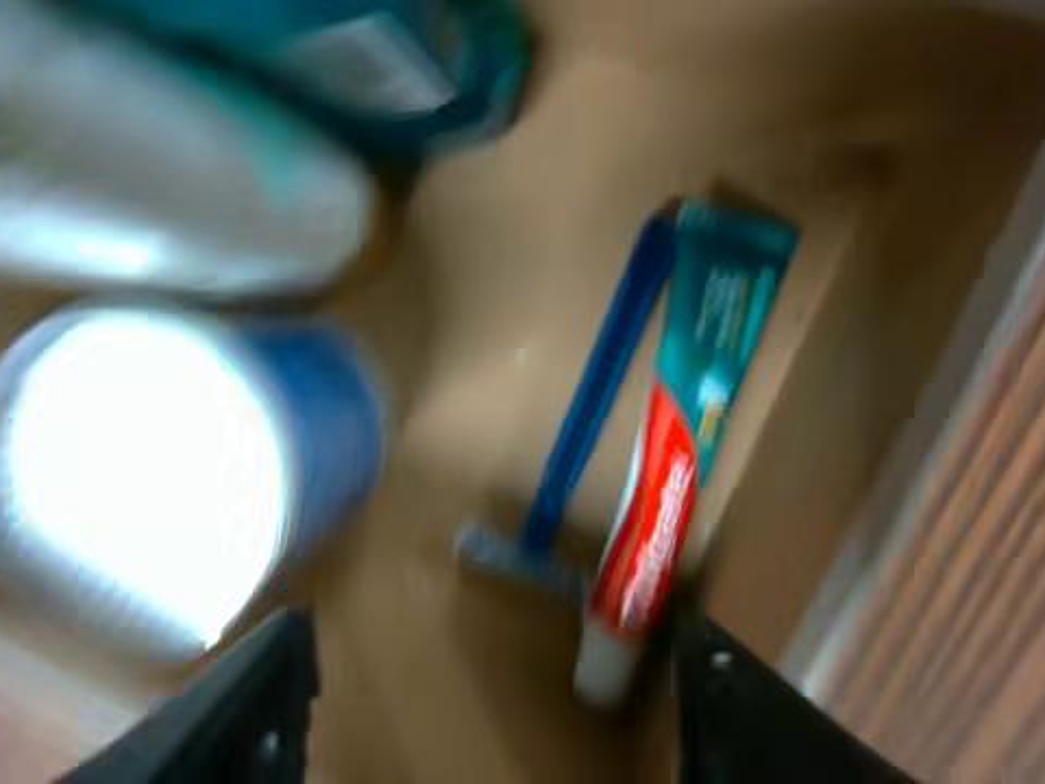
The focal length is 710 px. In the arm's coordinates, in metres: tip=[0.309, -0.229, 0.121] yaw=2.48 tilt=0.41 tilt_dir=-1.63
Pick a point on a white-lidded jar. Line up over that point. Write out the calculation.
White-lidded jar: pixel (160, 480)
Where the gripper would land: (594, 452)
Offset right in the image ≈ -0.090 m
Offset up in the image ≈ 0.005 m, ignoring height (the point only appears below the landing spot because of the viewpoint)
Image right, in the arm's axes = (cos(yaw), sin(yaw)) = (cos(2.48), sin(2.48)) = (-0.789, 0.614)
Image up, in the arm's axes = (-sin(yaw), cos(yaw)) = (-0.614, -0.789)
Move = offset right × image right + offset up × image up = -0.090 × (-0.789, 0.614) + 0.005 × (-0.614, -0.789) = (0.068, -0.059) m
Goal = tip + move = (0.309, -0.229) + (0.068, -0.059) = (0.377, -0.288) m
Length of the move = √(0.068² + (-0.059)²) = 0.090 m
Lined up before the move (within 0.02 m)? 0.090 ≥ 0.02, so no
